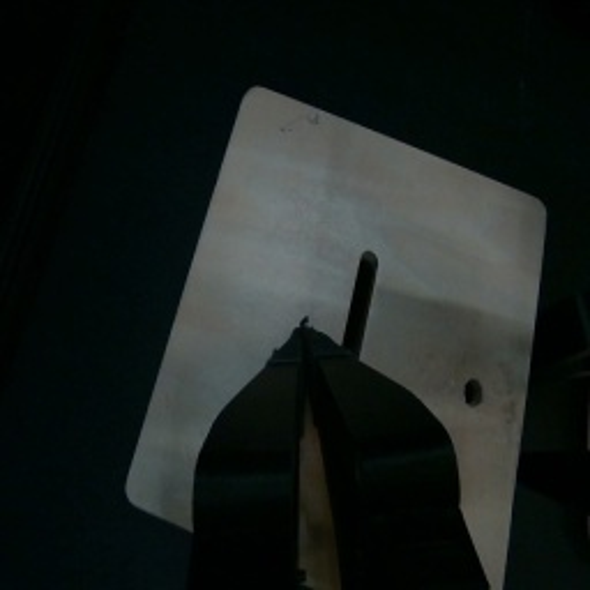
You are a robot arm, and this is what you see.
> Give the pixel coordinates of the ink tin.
The camera can't see the ink tin from here.
> Range to the point at (445, 141)? (in metres)
0.244 m
> Work out how far the point at (144, 247) is from the camera's viewpoint. (in metres)
0.227 m
> Point to the pale panel.
(300, 208)
